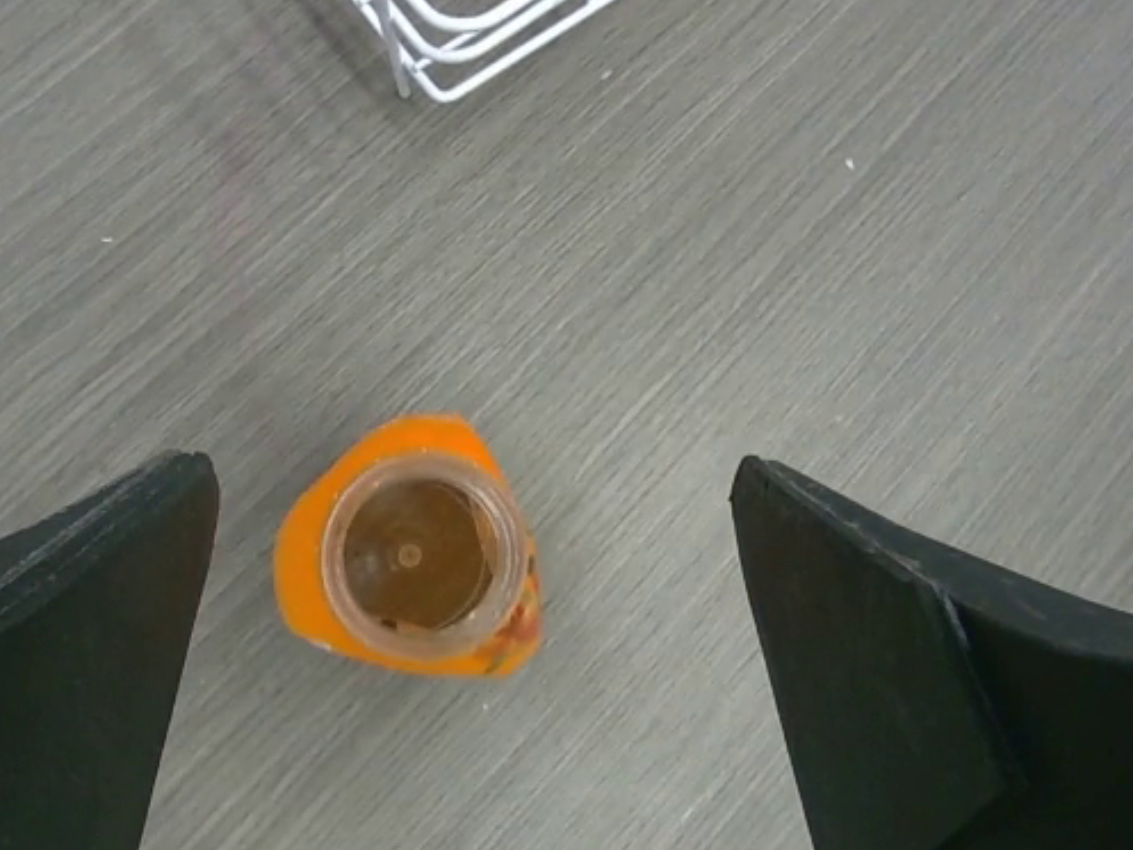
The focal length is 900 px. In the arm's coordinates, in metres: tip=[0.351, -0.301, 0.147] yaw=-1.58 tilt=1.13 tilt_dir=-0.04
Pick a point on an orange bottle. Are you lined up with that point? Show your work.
Orange bottle: at (404, 557)
Where the gripper would land if lowered vertically: (463, 498)
Offset right in the picture: about -0.011 m
Offset up in the picture: about -0.011 m
Picture right, in the arm's axes = (cos(yaw), sin(yaw)) = (cos(-1.58), sin(-1.58)) = (-0.009, -1.000)
Picture up, in the arm's axes = (-sin(yaw), cos(yaw)) = (1.000, -0.009)
Move = offset right * picture right + offset up * picture up = -0.011 * (-0.009, -1.000) + (-0.011) * (1.000, -0.009) = (-0.011, 0.011) m
Target = tip + move = (0.351, -0.301) + (-0.011, 0.011) = (0.340, -0.290) m
Length of the move = sqrt((-0.011)^2 + 0.011^2) = 0.016 m
Lined up (within 0.02 m)? 0.016 < 0.02, so yes
